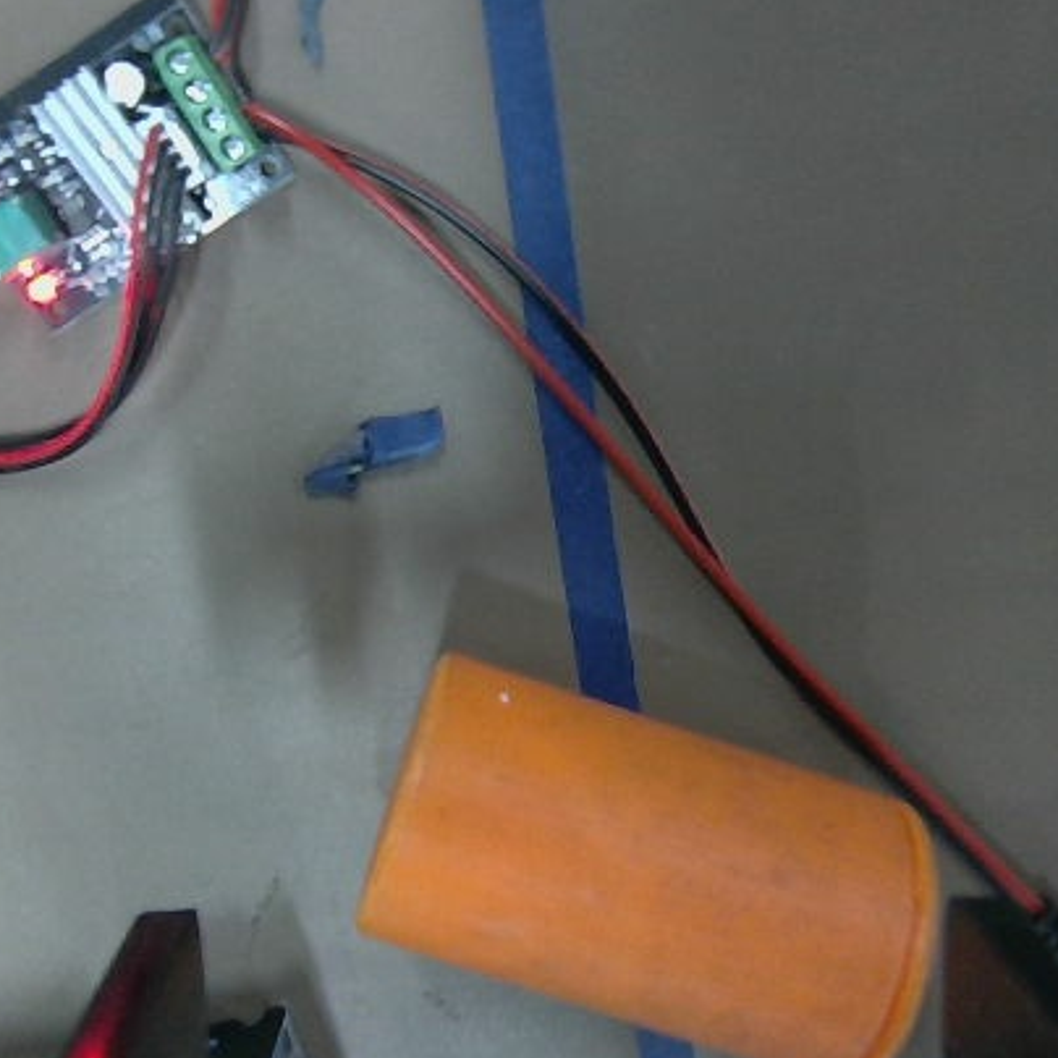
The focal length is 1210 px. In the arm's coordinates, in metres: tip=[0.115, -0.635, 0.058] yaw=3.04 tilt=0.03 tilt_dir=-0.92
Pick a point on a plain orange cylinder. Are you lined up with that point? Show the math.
Plain orange cylinder: pixel (645, 870)
Where the gripper would land: (556, 875)
Error right in the picture ~ 0.013 m
Error up in the picture ~ 0.000 m
Picture right, in the arm's axes = (cos(yaw), sin(yaw)) = (cos(3.04), sin(3.04)) = (-0.995, 0.101)
Picture up, in the arm's axes = (-sin(yaw), cos(yaw)) = (-0.101, -0.995)
Move = error right * picture right + error up * picture up = 0.013 * (-0.995, 0.101) + 0.000 * (-0.101, -0.995) = (-0.013, 0.001) m
Goal = tip + move = (0.115, -0.635) + (-0.013, 0.001) = (0.102, -0.634) m
Distance to move = sqrt((-0.013)**2 + 0.001**2) = 0.013 m
Lined up (within 0.02 m)? 0.013 < 0.02, so yes
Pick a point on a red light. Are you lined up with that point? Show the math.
Red light: pixel (45, 284)
Where the gripper would land: (556, 875)
Error right in the picture ~ -0.084 m
Error up in the picture ~ 0.091 m
Picture right, in the arm's axes = (cos(yaw), sin(yaw)) = (cos(3.04), sin(3.04)) = (-0.995, 0.101)
Picture up, in the arm's axes = (-sin(yaw), cos(yaw)) = (-0.101, -0.995)
Move = error right * picture right + error up * picture up = -0.084 * (-0.995, 0.101) + 0.091 * (-0.101, -0.995) = (0.074, -0.099) m
Goal = tip + move = (0.115, -0.635) + (0.074, -0.099) = (0.189, -0.734) m
Distance to move = sqrt(0.074**2 + (-0.099)**2) = 0.124 m
Lined up (within 0.02 m)? 0.124 >= 0.02, so no
